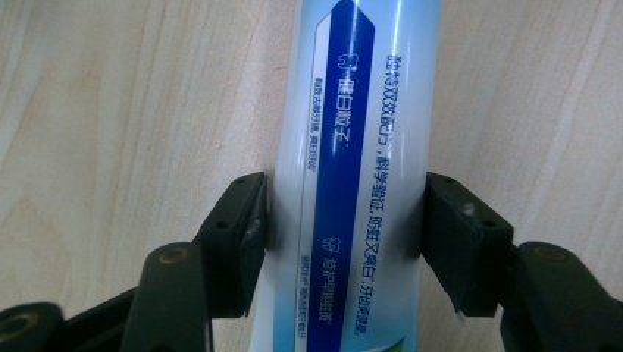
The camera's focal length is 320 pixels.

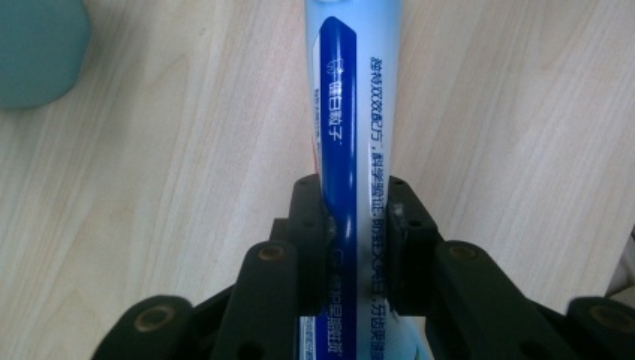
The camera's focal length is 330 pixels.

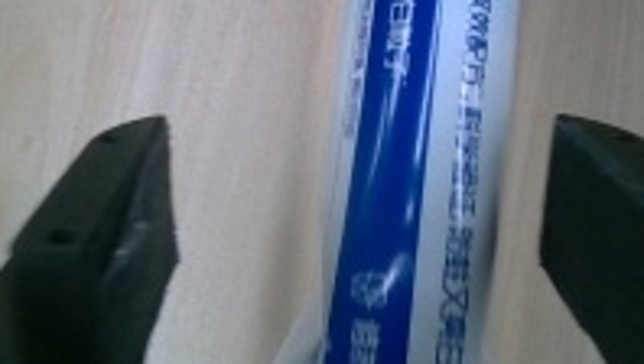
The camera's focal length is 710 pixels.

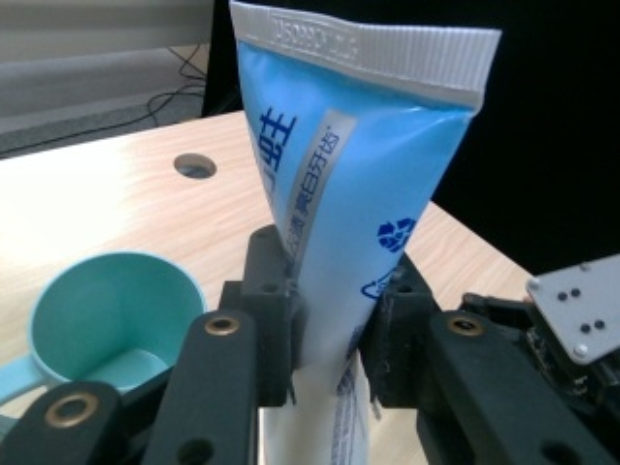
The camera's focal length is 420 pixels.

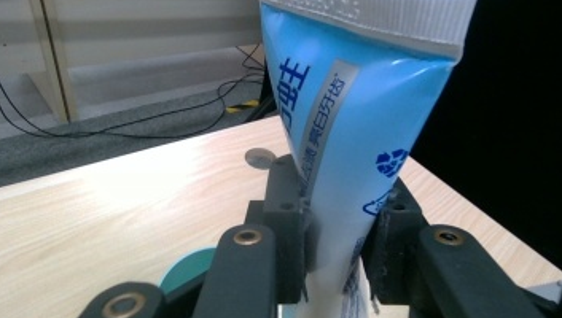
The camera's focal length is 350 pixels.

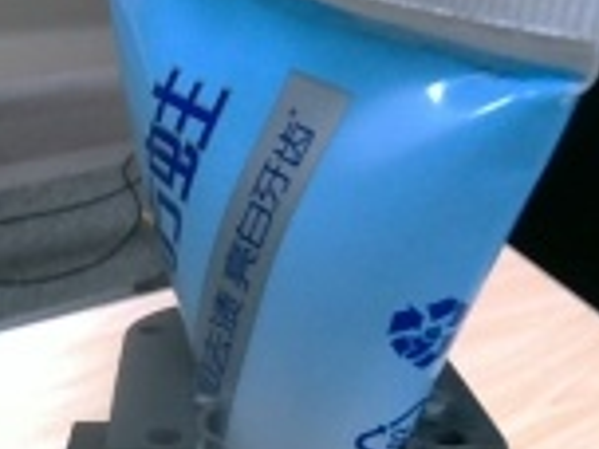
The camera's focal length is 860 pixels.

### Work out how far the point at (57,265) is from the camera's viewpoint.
around 150.9 cm

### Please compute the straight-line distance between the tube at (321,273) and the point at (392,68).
around 1.7 cm

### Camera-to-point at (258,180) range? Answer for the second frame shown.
around 16.3 cm

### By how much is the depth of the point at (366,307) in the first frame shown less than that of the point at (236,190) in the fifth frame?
38.5 cm

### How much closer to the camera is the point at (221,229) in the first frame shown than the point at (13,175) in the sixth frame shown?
163.2 cm

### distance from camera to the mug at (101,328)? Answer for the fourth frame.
around 26.3 cm

